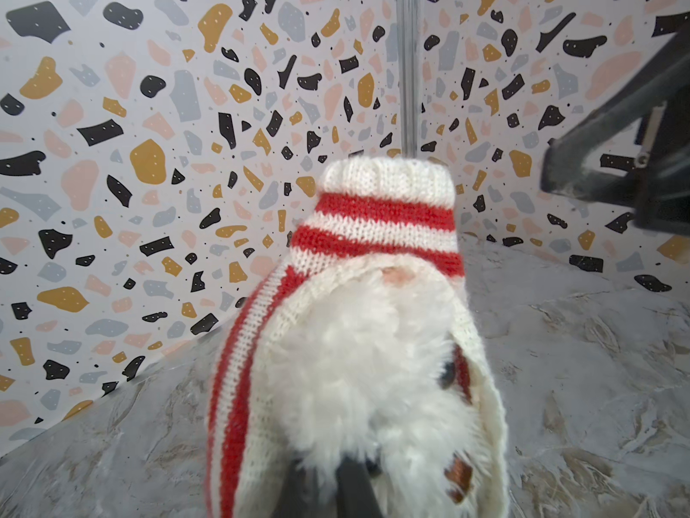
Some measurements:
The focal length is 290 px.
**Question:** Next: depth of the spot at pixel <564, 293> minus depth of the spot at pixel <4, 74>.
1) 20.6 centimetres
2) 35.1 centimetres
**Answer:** 1

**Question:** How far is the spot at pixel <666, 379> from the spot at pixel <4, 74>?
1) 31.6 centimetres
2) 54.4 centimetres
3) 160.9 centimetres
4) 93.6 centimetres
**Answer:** 4

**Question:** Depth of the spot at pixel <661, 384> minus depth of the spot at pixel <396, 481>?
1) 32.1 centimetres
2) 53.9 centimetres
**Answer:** 1

